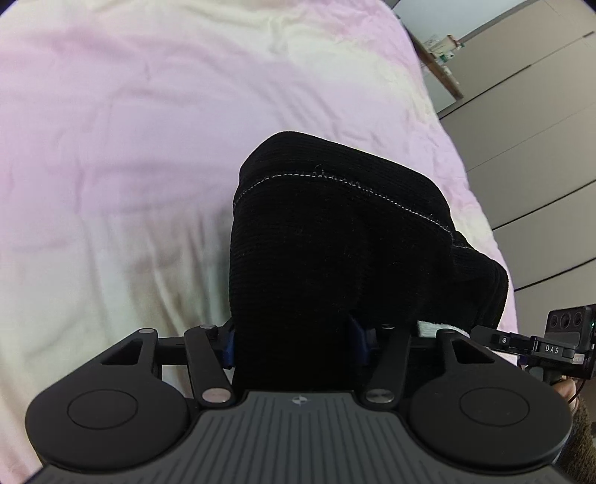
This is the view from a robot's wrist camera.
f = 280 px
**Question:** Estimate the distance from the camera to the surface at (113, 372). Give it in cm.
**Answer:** 6.0 cm.

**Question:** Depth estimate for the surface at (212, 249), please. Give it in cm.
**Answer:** 20.7 cm.

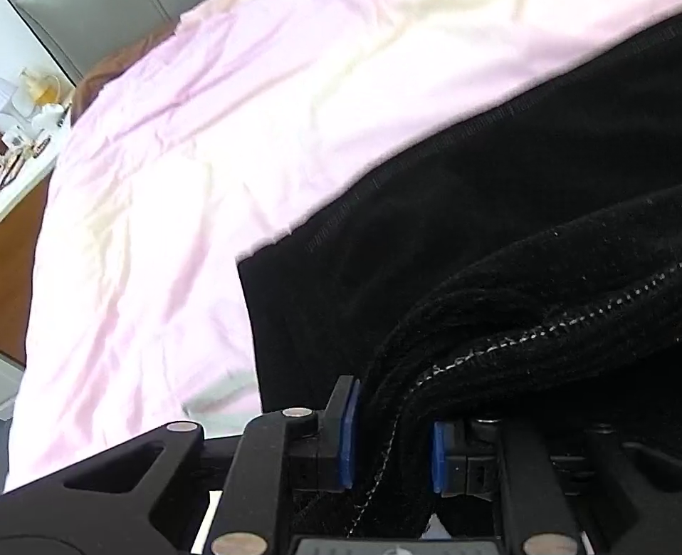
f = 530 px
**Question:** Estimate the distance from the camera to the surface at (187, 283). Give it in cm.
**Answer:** 51.9 cm.

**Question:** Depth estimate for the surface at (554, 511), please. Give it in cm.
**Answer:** 6.7 cm.

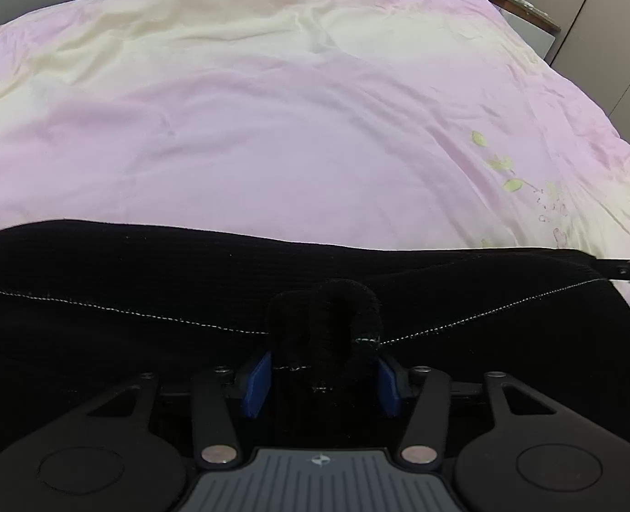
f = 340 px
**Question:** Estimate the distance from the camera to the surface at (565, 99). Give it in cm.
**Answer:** 48.8 cm.

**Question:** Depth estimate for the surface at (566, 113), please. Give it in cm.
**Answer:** 47.3 cm.

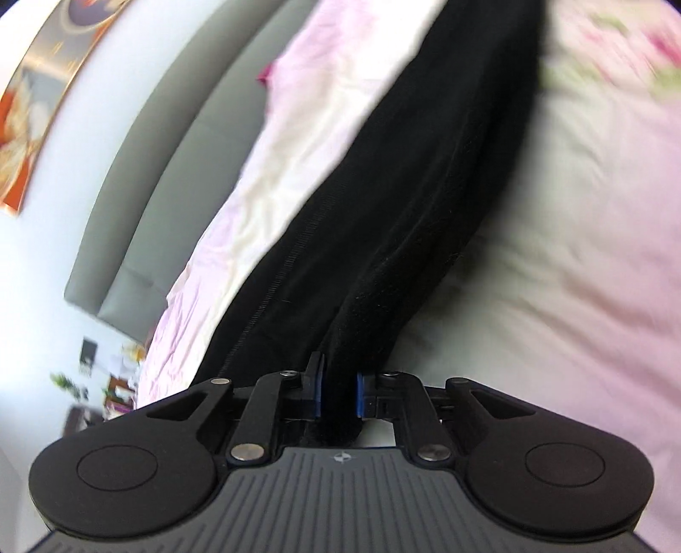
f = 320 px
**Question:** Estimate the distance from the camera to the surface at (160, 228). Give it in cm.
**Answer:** 102.7 cm.

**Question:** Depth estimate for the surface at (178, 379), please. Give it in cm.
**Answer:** 62.7 cm.

